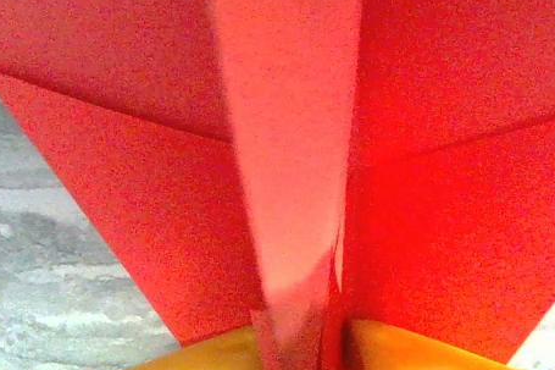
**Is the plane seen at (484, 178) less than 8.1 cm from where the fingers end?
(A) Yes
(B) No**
(A) Yes

